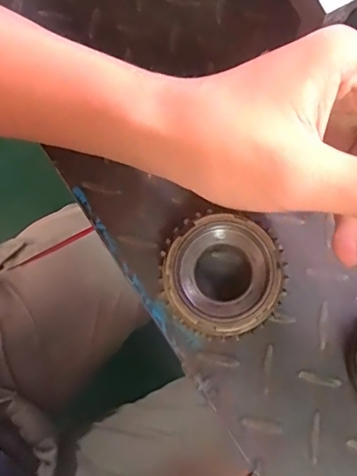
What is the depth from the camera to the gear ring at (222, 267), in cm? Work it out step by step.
Edge pixels: (222, 212), (222, 339)
True size across the line of sight: about 6.9 cm
Size in pixels = 339 - 212 = 127 px
Focal length: about 470 px
Distance from the camera = focal length * true size / size in pixels = 470 * 6.9 / 127 = 25.5 cm
